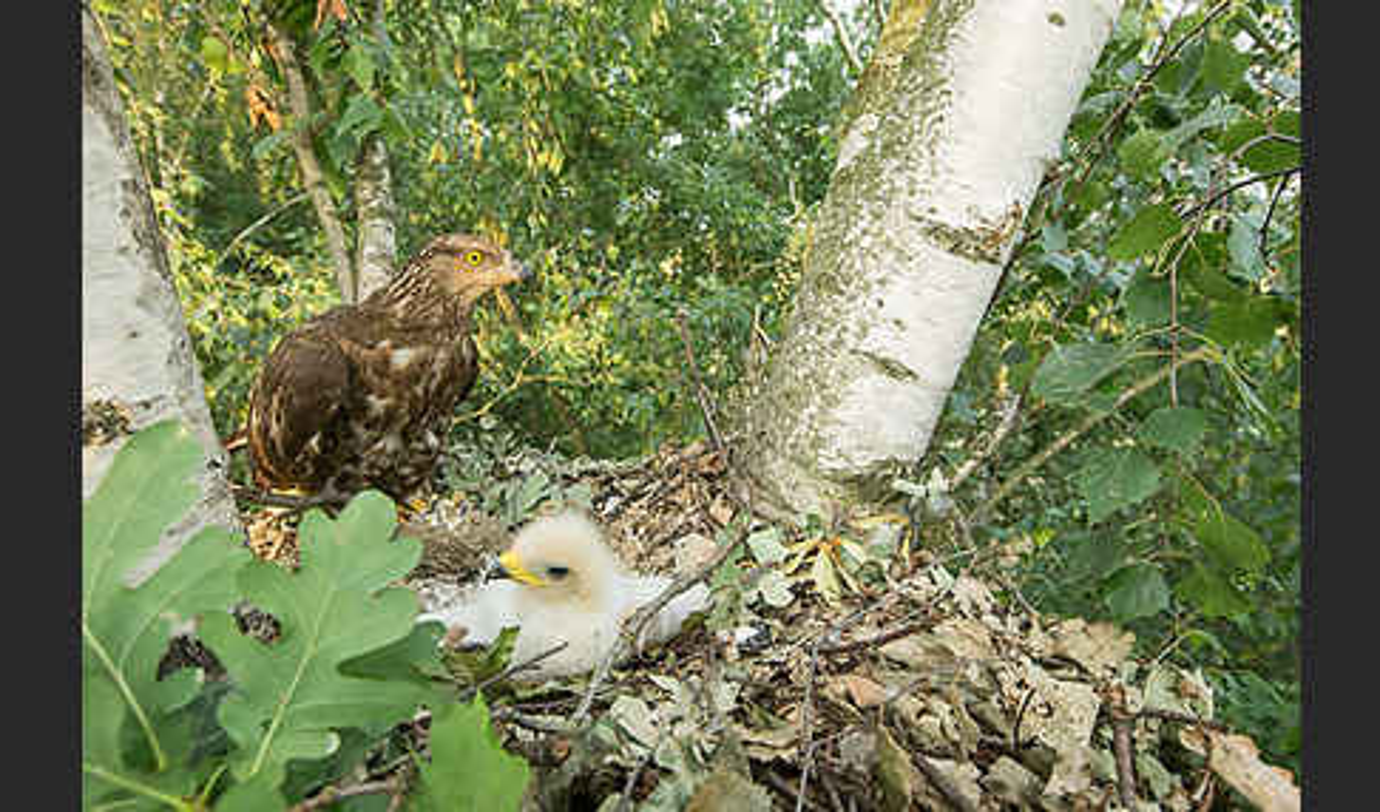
Prompt: What's the white downy chick's width? Reply in plain English.
Response: I'd put it at 11.7 cm.

Prompt: What's the leafy foliage at pixel (x=319, y=640)'s width? Reply in plain English.
Response: I'd put it at 8.9 cm.

Prompt: What's the brown plumage bird at pixel (x=376, y=379)'s width? Reply in plain English.
Response: I'd put it at 20.4 cm.

Prompt: Which is at a greater distance from the camera, the leafy foliage at pixel (x=319, y=640) or the brown plumage bird at pixel (x=376, y=379)? Reply in plain English.
Response: The brown plumage bird is the more distant one.

